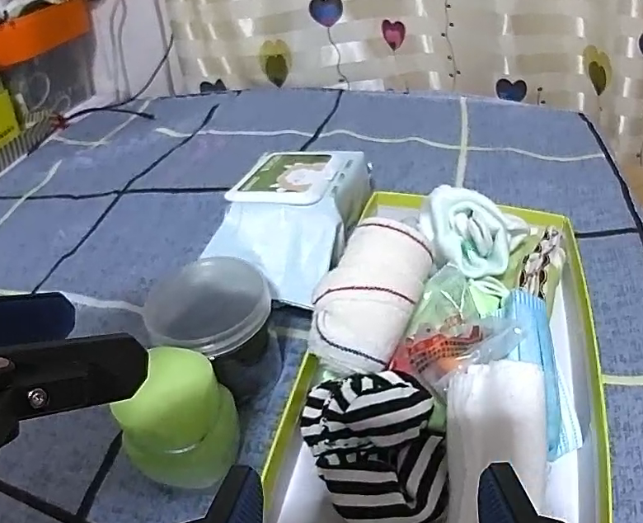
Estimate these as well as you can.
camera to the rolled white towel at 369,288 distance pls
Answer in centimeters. Maybe 24.5 centimeters.
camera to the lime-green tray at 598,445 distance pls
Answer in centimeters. Maybe 20.5 centimeters.
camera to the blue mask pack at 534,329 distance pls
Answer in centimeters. Maybe 23.4 centimeters.
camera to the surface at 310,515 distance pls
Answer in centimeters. Maybe 21.7 centimeters.
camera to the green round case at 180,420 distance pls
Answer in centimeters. Maybe 20.5 centimeters.
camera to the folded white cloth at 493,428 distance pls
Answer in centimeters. Maybe 19.5 centimeters.
